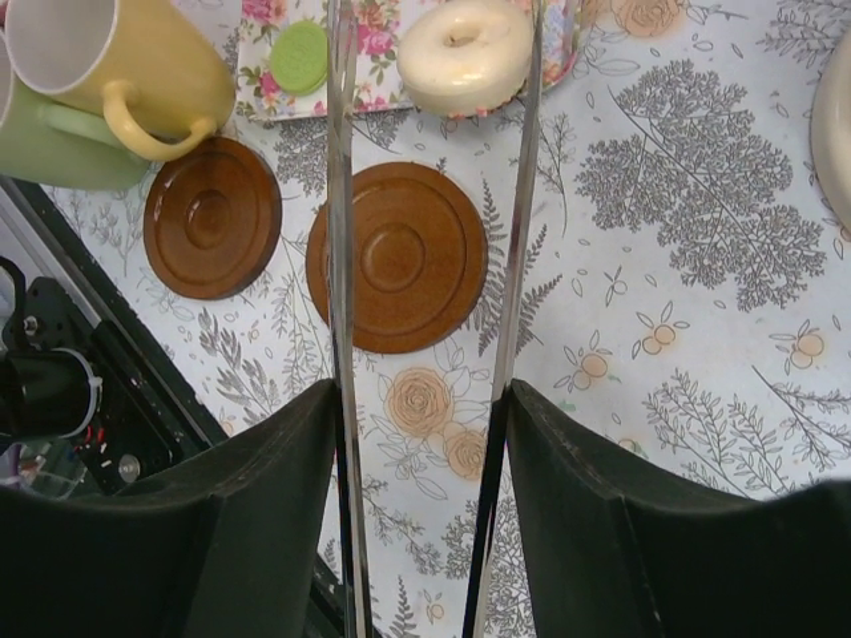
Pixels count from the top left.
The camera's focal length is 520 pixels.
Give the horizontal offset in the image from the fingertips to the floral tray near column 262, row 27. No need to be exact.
left by 11 cm
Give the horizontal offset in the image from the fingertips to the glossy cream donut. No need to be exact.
right by 2 cm
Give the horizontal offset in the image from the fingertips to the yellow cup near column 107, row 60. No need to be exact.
left by 16 cm
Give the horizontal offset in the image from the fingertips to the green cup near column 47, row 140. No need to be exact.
left by 22 cm
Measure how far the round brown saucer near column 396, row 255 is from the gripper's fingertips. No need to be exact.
roughly 16 cm
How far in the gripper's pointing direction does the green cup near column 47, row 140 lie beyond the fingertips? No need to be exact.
roughly 19 cm
